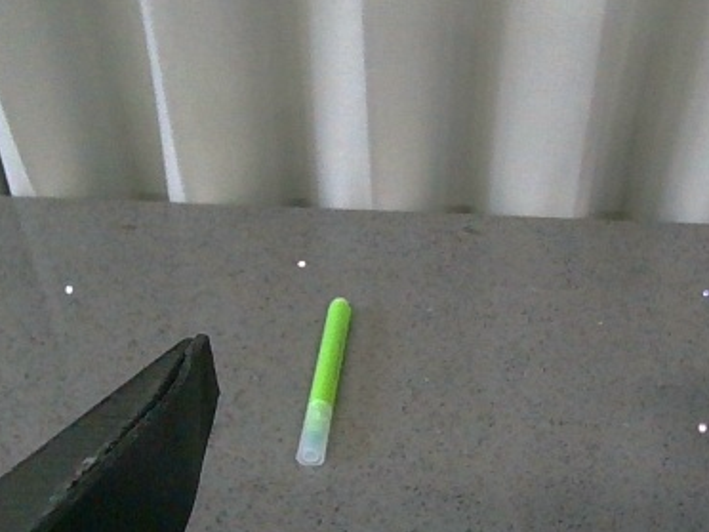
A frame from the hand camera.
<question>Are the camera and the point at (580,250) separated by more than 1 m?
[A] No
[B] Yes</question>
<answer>A</answer>
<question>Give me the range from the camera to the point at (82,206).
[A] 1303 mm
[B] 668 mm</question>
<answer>B</answer>
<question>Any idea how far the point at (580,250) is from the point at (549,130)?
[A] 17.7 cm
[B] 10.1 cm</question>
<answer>B</answer>
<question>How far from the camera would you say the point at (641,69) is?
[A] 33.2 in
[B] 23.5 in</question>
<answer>B</answer>
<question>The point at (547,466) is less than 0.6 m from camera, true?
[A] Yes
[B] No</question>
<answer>A</answer>
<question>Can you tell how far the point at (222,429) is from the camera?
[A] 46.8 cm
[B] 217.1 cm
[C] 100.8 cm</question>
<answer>A</answer>
